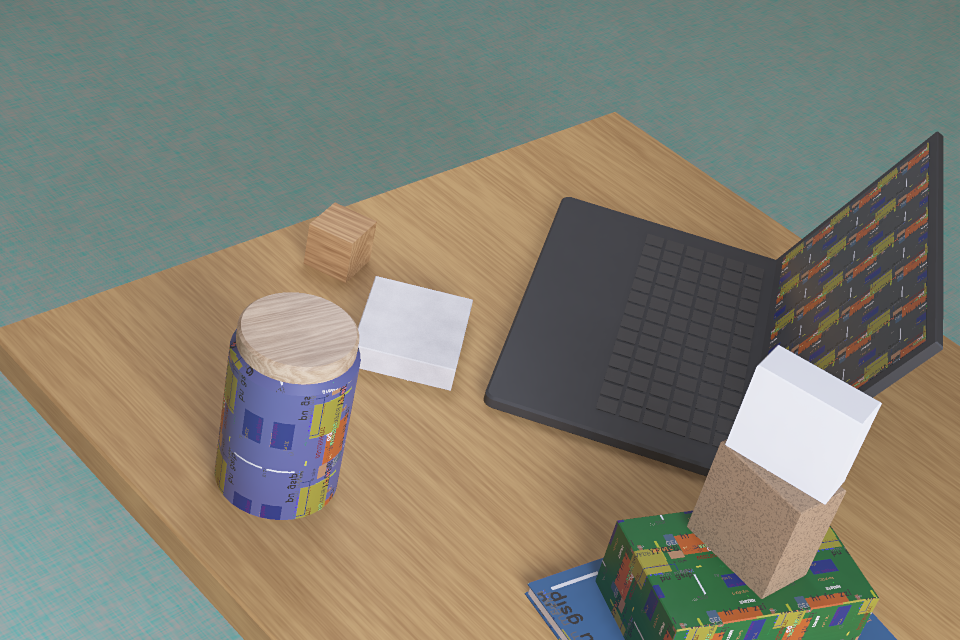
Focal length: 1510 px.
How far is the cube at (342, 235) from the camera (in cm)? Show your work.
Real size ≈ 5.8 cm
Edges: (325, 273), (353, 211)
Size in the image = √((353 - 325)² + (273 - 211)²) = 68 px
Distance = focal length · real size / size in the image = 1510 · 5.8 / 68 = 128.8 cm
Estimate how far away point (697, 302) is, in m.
1.323
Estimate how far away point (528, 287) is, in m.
1.294
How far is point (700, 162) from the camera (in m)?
2.755
